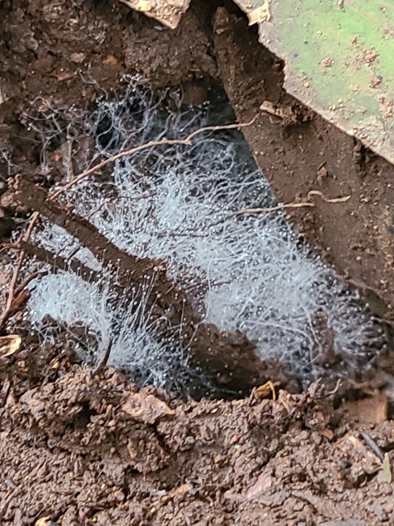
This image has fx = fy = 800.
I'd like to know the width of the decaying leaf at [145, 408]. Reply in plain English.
Something like 0.6 cm.
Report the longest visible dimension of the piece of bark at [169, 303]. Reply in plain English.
Approximately 8.7 cm.
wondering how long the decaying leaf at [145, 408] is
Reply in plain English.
Somewhere around 1.2 cm.
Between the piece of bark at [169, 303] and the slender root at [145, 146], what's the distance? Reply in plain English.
Looks like 4.4 cm.
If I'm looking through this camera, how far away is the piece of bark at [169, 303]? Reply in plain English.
Approximately 19.9 cm.
